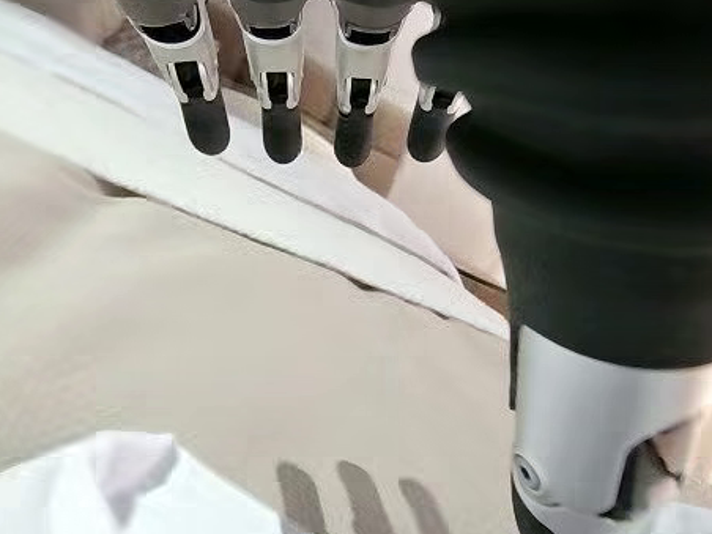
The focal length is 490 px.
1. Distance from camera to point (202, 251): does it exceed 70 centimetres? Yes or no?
No
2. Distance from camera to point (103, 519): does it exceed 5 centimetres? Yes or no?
Yes
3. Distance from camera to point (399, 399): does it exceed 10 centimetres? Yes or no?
Yes
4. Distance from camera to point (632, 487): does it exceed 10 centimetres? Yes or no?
No
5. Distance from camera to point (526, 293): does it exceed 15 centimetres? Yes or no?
No
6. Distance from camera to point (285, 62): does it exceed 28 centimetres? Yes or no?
No
